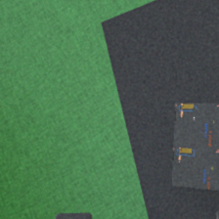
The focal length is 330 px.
Could you estimate how far the box @ (209, 147) is from the camera? Use millimetres. No need to be exact. Digits only.
Answer:
387
Depth estimate for point (138, 75), please. Use millimetres. No need to be exact. Digits only.
Answer:
489
What depth does the camera see point (94, 217) at? Use millimetres. No need to be exact. Digits only.
Answer:
484
Say the depth of point (96, 157). Use millimetres. No need to be exact. Digits only.
Answer:
497
Measure how far the box @ (209, 147) and point (198, 183) are from each other. Use millimetres. No need to be exact. Digits only.
Answer:
46
At what distance from the camera does point (141, 217) appear? Use millimetres. No need to be exact. Digits only.
Answer:
455
What's the straight distance from point (141, 217) over to point (138, 75)? Use millimetres. No need to be exact. Digits only.
Answer:
203
What's the 3D distance point (96, 157) to point (91, 41)? Use millimetres. No need to be exact. Digits only.
Answer:
184
